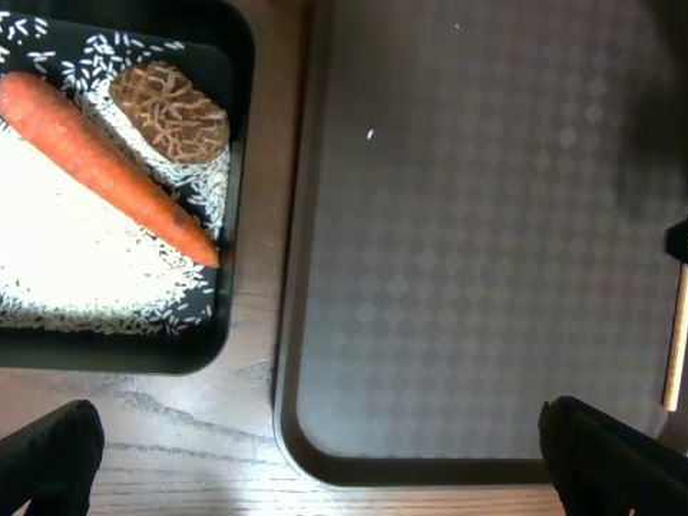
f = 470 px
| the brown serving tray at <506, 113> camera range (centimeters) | 29.5 |
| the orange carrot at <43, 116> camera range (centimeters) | 22.1 |
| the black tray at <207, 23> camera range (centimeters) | 24.7 |
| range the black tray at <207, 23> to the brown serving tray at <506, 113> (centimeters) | 18.8 |
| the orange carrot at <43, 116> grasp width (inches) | 0.9 |
